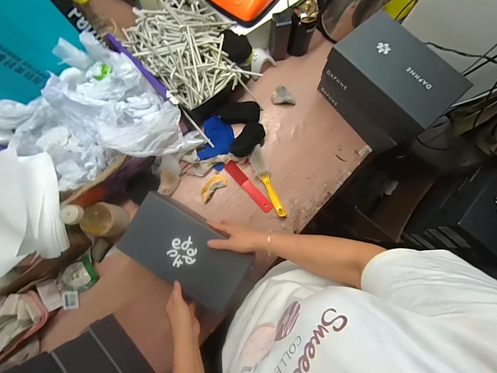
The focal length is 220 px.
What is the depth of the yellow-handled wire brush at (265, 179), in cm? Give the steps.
Opposite edges: (253, 148), (281, 218)
Real size across the view ≈ 22.3 cm
Apparent size = √((281 − 253)² + (218 − 148)²) = 75 px
Distance = focal length × real size / apparent size = 220 × 22.3 / 75 = 65.4 cm
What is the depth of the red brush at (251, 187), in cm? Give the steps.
Opposite edges: (227, 163), (270, 210)
Real size across the view ≈ 19.5 cm
Apparent size = √((270 − 227)² + (210 − 163)²) = 64 px
Distance = focal length × real size / apparent size = 220 × 19.5 / 64 = 67.0 cm
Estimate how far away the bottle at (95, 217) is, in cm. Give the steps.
Opposite edges: (60, 218), (130, 218)
Real size across the view ≈ 17.1 cm
Apparent size = 130 − 60 = 70 px
Distance = focal length × real size / apparent size = 220 × 17.1 / 70 = 53.7 cm
